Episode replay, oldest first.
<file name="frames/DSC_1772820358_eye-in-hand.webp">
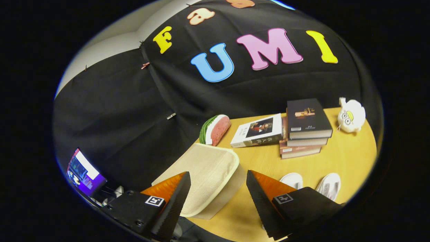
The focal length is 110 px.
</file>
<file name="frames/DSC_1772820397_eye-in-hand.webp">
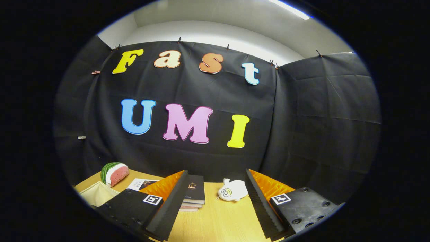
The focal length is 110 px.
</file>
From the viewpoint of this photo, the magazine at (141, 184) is 464 mm away.
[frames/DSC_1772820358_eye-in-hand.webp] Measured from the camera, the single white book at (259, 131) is 506 mm away.
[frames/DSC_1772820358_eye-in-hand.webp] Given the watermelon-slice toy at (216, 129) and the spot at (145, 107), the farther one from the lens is the spot at (145, 107).
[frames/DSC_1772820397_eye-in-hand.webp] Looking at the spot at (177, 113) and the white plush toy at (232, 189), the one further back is the spot at (177, 113).
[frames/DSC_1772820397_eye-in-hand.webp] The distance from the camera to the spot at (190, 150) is 838 mm.
